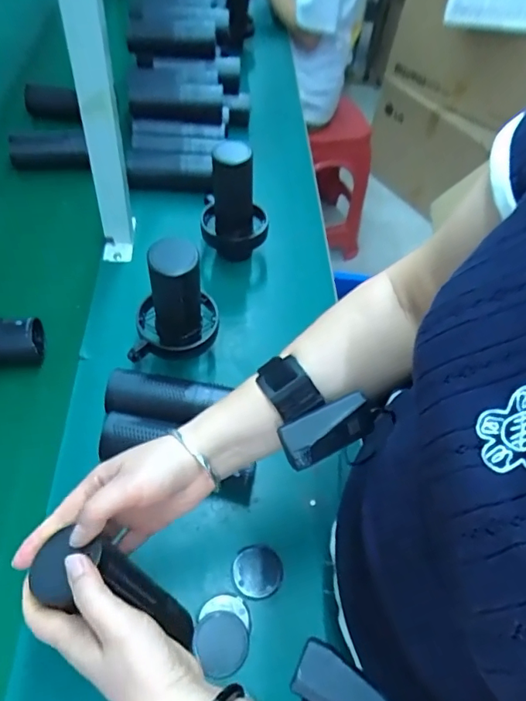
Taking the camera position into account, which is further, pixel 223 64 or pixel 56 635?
pixel 223 64

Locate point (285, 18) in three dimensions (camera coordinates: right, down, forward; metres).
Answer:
(0.071, -1.031, 1.566)

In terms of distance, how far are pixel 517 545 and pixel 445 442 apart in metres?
0.054

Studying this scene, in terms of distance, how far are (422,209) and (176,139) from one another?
1.650m

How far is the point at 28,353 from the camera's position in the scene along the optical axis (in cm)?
61.1

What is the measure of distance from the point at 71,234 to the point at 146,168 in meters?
0.351

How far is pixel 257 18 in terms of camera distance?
1.361 meters

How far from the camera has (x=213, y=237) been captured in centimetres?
74.6

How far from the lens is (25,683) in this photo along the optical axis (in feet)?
1.449

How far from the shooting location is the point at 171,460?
0.371 metres

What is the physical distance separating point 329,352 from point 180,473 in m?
0.144

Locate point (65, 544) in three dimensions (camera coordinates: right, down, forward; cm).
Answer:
(-14.0, 13.7, 35.8)

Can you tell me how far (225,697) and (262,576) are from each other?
8.09 inches

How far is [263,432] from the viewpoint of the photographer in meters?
0.383

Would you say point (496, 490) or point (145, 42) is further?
point (145, 42)

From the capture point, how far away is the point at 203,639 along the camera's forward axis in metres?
0.459

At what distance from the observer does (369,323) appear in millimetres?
390

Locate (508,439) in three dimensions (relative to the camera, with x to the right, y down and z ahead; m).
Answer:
(0.096, 0.035, 0.198)

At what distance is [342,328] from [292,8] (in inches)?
63.97

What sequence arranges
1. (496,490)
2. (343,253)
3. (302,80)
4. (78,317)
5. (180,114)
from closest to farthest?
(496,490) < (180,114) < (78,317) < (302,80) < (343,253)

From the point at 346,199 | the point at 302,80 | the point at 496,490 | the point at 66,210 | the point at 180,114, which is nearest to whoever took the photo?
the point at 496,490

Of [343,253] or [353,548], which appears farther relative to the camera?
[343,253]

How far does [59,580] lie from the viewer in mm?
345
